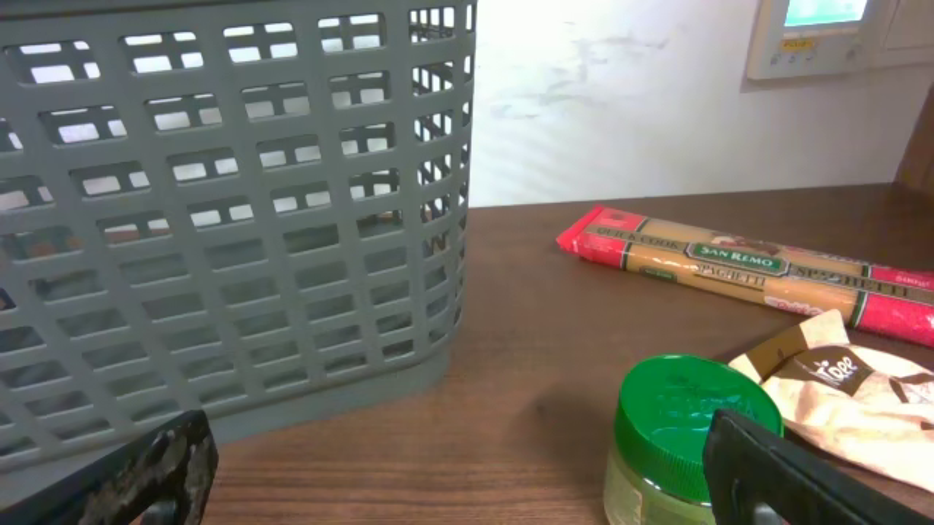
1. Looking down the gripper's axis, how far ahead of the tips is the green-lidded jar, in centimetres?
10.2 cm
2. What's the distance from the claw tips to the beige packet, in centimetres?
30.3 cm
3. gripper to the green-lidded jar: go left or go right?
Right
